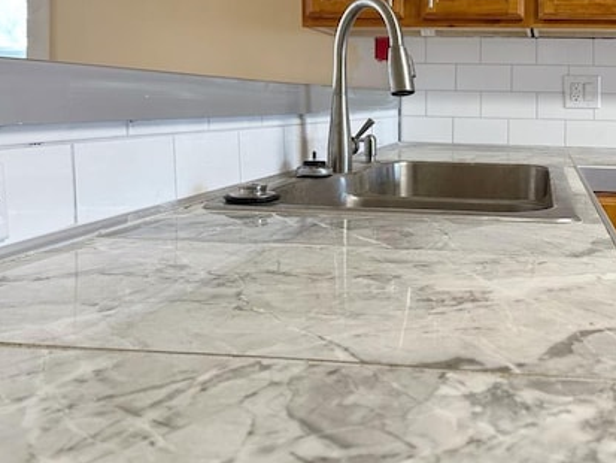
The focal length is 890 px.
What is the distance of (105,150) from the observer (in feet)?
2.85

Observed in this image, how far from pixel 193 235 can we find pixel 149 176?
0.16 metres

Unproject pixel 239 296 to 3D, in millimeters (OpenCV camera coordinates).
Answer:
(-44, 42, 573)

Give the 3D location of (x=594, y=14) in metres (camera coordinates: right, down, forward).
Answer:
(0.71, -0.54, 2.22)

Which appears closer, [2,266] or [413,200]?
[2,266]

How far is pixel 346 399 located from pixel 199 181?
2.65 ft

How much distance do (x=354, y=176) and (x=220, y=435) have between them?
1.25m

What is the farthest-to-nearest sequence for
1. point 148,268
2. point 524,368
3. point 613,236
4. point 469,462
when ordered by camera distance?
1. point 613,236
2. point 148,268
3. point 524,368
4. point 469,462

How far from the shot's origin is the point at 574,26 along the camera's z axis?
7.35 feet

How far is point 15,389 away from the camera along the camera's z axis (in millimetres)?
370

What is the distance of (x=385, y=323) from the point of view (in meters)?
0.50

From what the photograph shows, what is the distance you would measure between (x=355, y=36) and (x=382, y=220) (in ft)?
5.53

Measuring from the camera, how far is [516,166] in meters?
1.92

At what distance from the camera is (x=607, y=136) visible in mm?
2607

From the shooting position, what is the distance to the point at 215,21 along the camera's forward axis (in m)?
2.59

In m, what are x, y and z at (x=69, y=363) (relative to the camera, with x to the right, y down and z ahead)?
(-0.11, 0.06, 0.41)

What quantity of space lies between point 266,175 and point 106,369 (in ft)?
3.42

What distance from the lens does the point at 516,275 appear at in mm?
666

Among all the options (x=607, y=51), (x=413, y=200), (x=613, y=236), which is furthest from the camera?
(x=607, y=51)

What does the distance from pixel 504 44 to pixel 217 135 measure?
63.9 inches

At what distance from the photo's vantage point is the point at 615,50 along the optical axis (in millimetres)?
2560

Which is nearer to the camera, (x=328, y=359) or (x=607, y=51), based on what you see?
(x=328, y=359)

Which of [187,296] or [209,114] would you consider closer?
[187,296]
